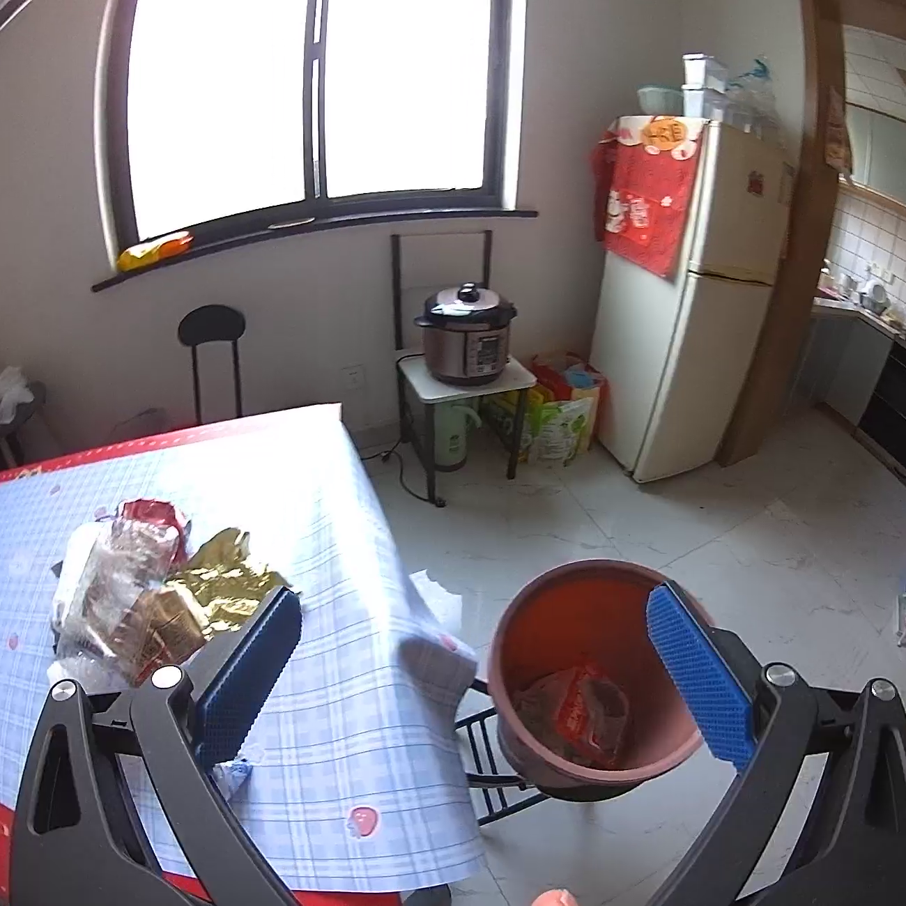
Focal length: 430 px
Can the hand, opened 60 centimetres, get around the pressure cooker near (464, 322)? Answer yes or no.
yes
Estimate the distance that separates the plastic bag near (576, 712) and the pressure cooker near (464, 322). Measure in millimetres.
1005 millimetres
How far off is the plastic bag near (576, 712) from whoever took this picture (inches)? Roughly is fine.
18 inches
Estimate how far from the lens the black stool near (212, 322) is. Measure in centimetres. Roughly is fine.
102 centimetres
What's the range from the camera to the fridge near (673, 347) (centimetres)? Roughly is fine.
125 centimetres
